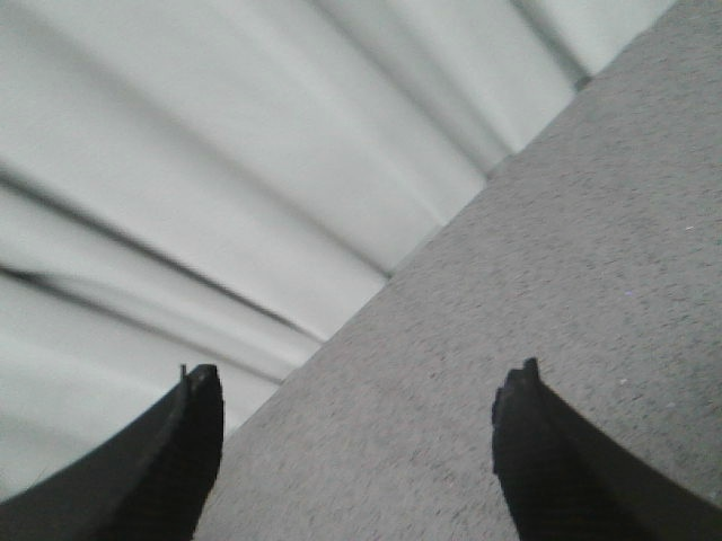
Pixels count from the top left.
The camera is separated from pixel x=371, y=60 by 49.7cm.
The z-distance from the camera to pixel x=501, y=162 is 61.8cm.
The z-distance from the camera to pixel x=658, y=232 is 47.0cm.
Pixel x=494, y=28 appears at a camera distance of 51.8cm.
